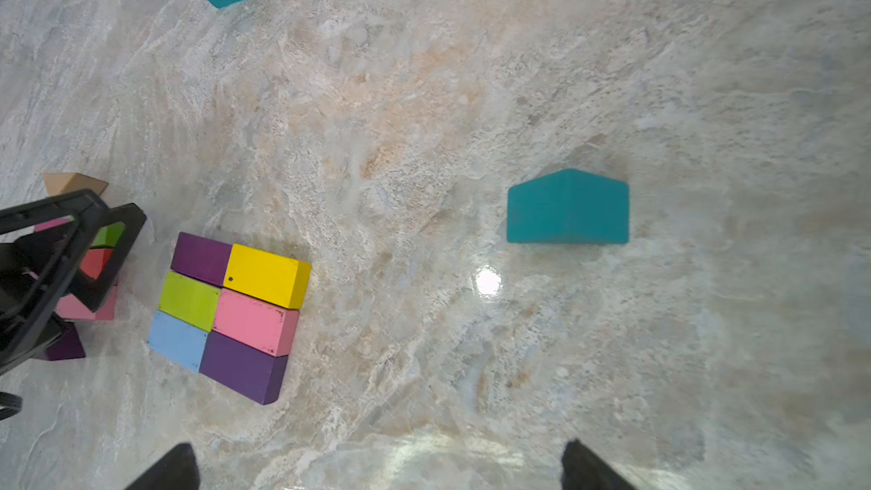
vertical TCP jog to the teal block at 571,206 in wrist frame: 28 mm up.
the purple prism at 237,365 fingertip range: 188 mm.
the yellow block at 263,275 side-to-side offset relative to the gripper: 86 mm left.
the pink brick at 252,321 L/R of the jaws: Left.
the pink brick at 252,321 forward distance from tips along the gripper's axis: 143 mm.
approach-axis distance from the fingertips to the teal block at 571,206: 102 mm.
the teal block at 571,206 left/right of gripper: Right.
